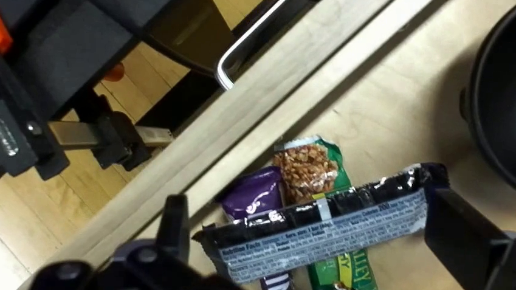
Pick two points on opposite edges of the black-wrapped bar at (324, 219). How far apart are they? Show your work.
Actual size ≈ 3.7 cm
Edge pixels: (318, 199), (335, 257)
Size in pixels = √((335 - 318)² + (257 - 199)²) = 60 px
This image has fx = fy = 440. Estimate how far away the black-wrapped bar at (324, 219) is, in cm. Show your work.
Depth = focal length × actual size / size in pixels = 440 × 3.7 / 60 = 27.1 cm
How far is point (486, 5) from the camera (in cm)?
28.8
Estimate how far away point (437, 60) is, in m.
0.294
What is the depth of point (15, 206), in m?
1.107
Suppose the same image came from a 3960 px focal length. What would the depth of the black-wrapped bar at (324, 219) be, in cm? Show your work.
Depth = focal length × actual size / size in pixels = 3960 × 3.7 / 60 = 244.2 cm
